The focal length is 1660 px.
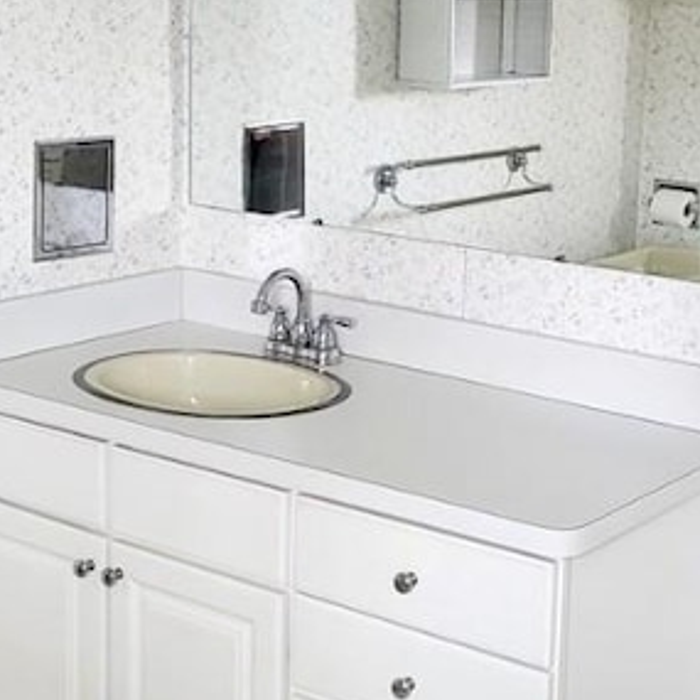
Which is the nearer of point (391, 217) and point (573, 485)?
point (573, 485)

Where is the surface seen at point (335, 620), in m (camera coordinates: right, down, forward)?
(-0.02, 0.37, 2.36)

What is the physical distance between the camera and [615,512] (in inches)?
85.0

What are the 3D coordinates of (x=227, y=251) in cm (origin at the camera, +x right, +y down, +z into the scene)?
(-23, -18, 312)

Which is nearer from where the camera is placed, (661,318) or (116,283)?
(661,318)

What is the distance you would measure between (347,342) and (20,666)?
29.8 inches

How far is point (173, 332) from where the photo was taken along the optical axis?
3.11 meters

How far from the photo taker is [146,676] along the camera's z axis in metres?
2.62

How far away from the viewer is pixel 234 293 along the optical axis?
311 centimetres

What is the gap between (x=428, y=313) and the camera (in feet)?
9.22

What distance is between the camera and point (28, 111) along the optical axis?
9.42ft

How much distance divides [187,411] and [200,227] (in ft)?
2.01

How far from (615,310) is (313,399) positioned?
53cm

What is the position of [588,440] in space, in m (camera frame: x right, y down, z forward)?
(0.35, 0.13, 2.45)

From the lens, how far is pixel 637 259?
100 inches

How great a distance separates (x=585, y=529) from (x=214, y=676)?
0.69 metres

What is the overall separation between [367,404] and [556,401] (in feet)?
0.99

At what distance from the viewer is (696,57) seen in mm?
2409

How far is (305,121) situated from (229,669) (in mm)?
974

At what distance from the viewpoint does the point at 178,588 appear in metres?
2.54
